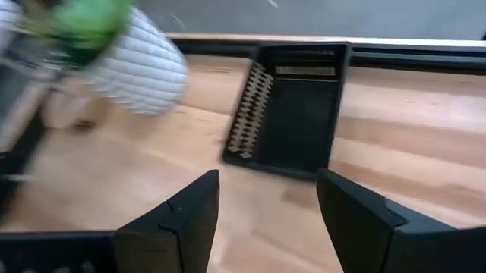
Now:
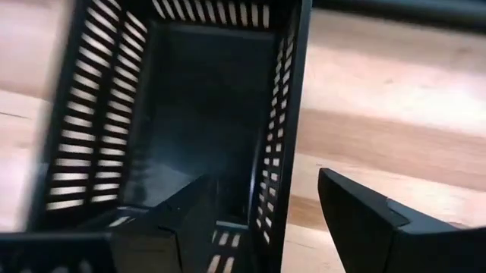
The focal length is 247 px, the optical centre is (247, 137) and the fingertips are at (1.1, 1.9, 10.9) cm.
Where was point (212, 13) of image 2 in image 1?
[305, 71]
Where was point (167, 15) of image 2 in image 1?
[283, 74]
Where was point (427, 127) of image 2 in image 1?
[435, 127]
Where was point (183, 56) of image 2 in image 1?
[289, 93]
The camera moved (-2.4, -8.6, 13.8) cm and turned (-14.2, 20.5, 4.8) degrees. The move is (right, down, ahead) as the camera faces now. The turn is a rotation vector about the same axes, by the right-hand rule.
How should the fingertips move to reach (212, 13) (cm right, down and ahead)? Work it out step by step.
In image 1: (305, 71)
Lens distortion: small, but the point shifts too little to triangulate reliably
Estimated depth ≈ 16.1 cm
Right of the camera = (x − centre x) × depth / focal length = (212 − 247) × 16.1 / 247 = -2.3 cm
Down from the camera = (y − centre y) × depth / focal length = (13 − 137) × 16.1 / 247 = -8.1 cm
Offset = (right, down, depth) − fingertips = (-2.3, -8.1, 16.1) − (1.1, 1.9, 10.9) = (-3.4, -10.0, 5.2) cm
Would the fingertips close on that exact spot? no
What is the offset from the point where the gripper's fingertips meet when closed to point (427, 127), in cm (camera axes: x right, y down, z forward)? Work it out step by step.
In image 1: (435, 127)
Lens distortion: small
Corrected for the turn = (435, 127) rotated by (14.2, -20.5, -4.8) degrees = (323, 60)
Disparity in x = 323 − 427 = -104 px
Pixels from centre = 323 − 247 = 76 px
Depth = (focal length × move right − pixels from centre × move ahead) / disparity = (247 × (-2.4) − 76 × 13.8) / (-104) = (-592.8 − 1048.8) / (-104) = -1641.6 / (-104) = 15.8 cm
Right of the camera ≈ 11.7 cm
Down from the camera ≈ -0.7 cm
Offset = (right, down, depth) − fingertips = (11.7, -0.7, 15.8) − (1.1, 1.9, 10.9) = (10.6, -2.6, 4.9) cm
Would the fingertips close on that exact spot? no
